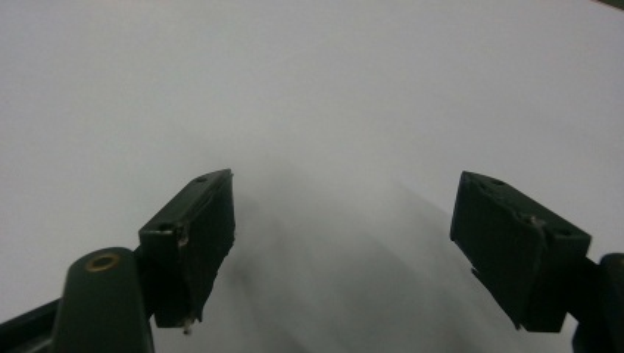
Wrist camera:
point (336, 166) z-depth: 0.158 metres
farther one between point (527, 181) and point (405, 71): point (405, 71)
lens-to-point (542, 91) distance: 0.218 metres
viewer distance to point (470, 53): 0.234 metres
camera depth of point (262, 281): 0.123 metres
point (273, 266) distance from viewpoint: 0.126 metres
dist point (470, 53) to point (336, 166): 0.155 metres
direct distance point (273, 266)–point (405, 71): 0.155 metres
